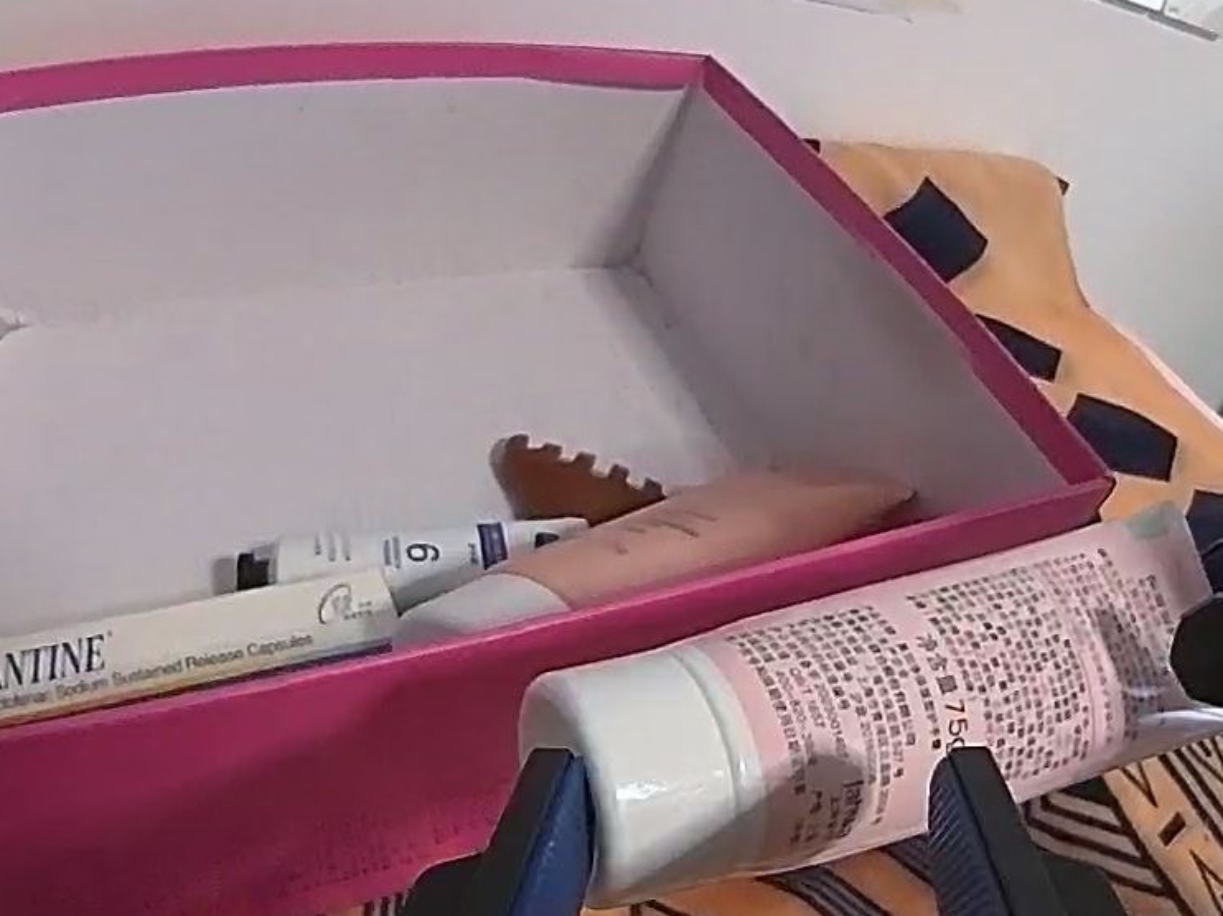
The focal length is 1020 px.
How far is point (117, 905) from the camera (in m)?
0.161
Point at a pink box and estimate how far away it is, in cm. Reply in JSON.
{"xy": [170, 312], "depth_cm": 32.0}
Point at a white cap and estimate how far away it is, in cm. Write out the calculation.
Pixel: (665, 765)
Edge pixels: (612, 659), (674, 885)
Apparent size = sqrt((674 - 612)^2 + (885 - 659)^2) = 234 px
Actual size: about 3.0 cm
Distance = focal length * actual size / apparent size = 1020 * 3.0 / 234 = 13.1 cm
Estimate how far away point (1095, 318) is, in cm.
56.2
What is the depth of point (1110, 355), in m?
0.533
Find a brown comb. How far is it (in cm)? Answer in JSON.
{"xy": [546, 481], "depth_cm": 32.3}
